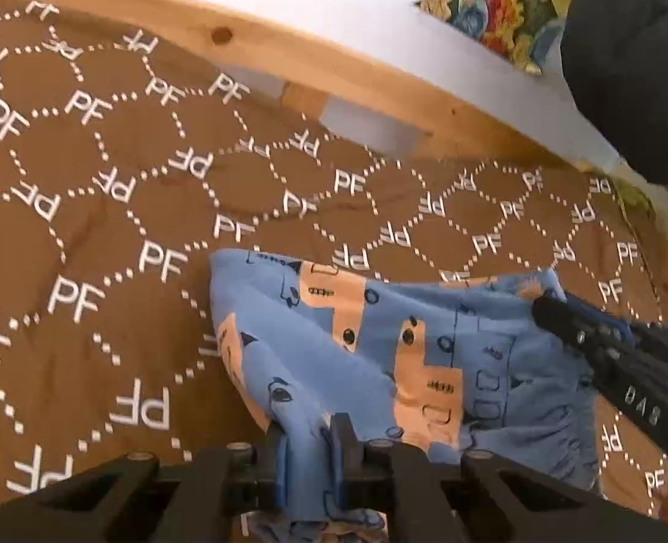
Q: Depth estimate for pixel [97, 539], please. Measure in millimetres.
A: 57 millimetres
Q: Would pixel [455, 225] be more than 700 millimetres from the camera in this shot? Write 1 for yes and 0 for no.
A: 0
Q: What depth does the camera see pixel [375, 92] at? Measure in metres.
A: 0.477 metres
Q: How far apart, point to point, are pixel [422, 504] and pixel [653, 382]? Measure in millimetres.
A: 147 millimetres
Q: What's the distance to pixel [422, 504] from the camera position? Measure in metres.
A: 0.073 metres
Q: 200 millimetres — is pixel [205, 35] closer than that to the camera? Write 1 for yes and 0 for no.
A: 0
